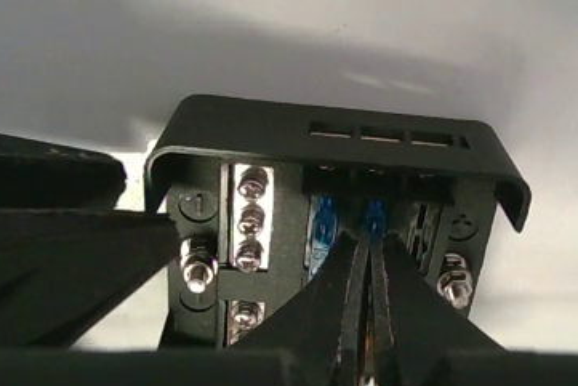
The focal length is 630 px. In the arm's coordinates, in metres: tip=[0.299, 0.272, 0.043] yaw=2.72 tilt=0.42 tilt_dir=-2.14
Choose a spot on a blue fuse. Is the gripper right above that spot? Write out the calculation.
Blue fuse: at (324, 221)
Spot straight below the gripper: (355, 221)
Offset right in the image ≈ -0.008 m
Offset up in the image ≈ 0.002 m
Image right, in the arm's axes = (cos(yaw), sin(yaw)) = (cos(2.72), sin(2.72)) = (-0.912, 0.409)
Image up, in the arm's axes = (-sin(yaw), cos(yaw)) = (-0.409, -0.912)
Move = offset right · image right + offset up · image up = -0.008 · (-0.912, 0.409) + 0.002 · (-0.409, -0.912) = (0.006, -0.005) m
Target = tip + move = (0.299, 0.272) + (0.006, -0.005) = (0.305, 0.267) m
Distance to move = √(0.006² + (-0.005)²) = 0.008 m
Lined up (within 0.02 m)? 0.008 < 0.02, so yes
